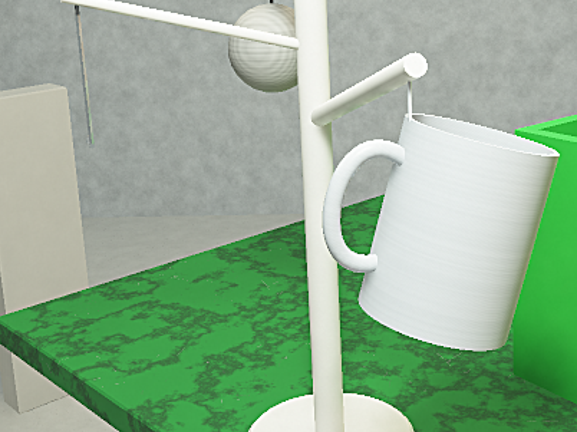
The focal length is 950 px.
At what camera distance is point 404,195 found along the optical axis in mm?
510

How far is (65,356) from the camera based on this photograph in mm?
924

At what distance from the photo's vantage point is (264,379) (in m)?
0.86

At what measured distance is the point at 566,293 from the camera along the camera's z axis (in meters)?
0.77

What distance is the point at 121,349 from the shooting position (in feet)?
3.06

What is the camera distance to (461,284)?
500 millimetres
